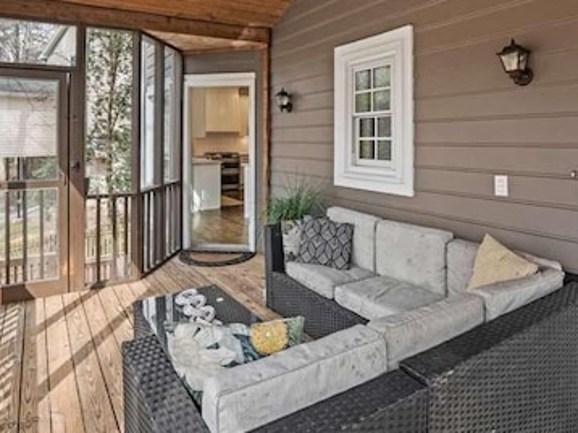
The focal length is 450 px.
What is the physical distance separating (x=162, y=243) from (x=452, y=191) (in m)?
3.39

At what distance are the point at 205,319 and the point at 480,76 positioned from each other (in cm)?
231

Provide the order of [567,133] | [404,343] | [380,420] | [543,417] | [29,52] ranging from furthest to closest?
1. [29,52]
2. [567,133]
3. [543,417]
4. [404,343]
5. [380,420]

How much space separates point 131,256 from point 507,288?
366 cm

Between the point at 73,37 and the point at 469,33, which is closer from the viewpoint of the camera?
the point at 469,33

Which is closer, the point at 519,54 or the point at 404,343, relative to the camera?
the point at 404,343

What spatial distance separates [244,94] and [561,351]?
677 centimetres

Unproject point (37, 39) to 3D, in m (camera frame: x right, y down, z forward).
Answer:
(-2.31, -1.63, 3.89)

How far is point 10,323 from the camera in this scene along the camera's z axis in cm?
372

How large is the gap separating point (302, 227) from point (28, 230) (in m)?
2.51

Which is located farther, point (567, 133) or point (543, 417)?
point (567, 133)

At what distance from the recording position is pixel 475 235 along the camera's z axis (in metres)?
3.12

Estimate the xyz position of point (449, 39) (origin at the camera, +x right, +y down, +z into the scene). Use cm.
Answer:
(115, -128, 309)

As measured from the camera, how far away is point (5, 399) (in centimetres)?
272

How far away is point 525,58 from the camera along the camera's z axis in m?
2.58

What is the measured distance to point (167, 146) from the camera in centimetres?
541

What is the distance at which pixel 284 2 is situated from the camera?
4.76 meters

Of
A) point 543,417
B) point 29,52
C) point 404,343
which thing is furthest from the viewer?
point 29,52

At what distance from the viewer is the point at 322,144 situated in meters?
4.62

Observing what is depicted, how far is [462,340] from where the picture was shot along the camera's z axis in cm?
179

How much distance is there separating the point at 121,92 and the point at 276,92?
5.93 ft

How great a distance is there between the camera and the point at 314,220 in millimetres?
3900

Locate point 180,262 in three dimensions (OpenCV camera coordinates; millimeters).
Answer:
(-1292, 501, 5410)
